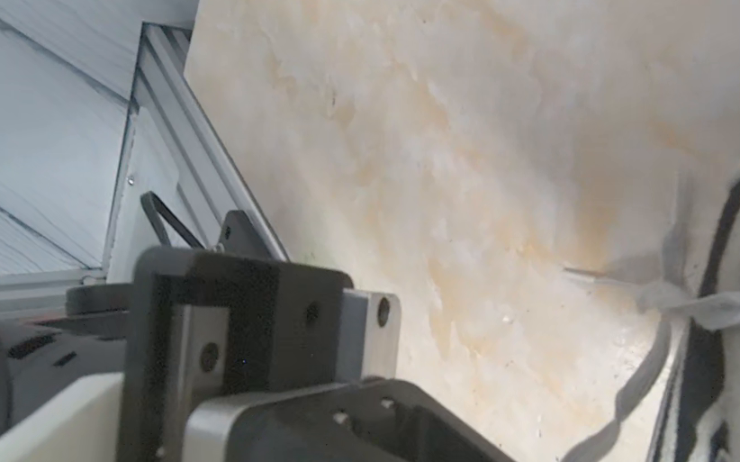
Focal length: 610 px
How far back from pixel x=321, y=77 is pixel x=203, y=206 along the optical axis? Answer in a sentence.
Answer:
Pixel x=203, y=206 is farther by 130 millimetres.
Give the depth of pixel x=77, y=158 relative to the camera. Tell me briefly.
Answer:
Approximately 641 millimetres.
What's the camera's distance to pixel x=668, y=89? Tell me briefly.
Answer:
Estimated at 209 millimetres.
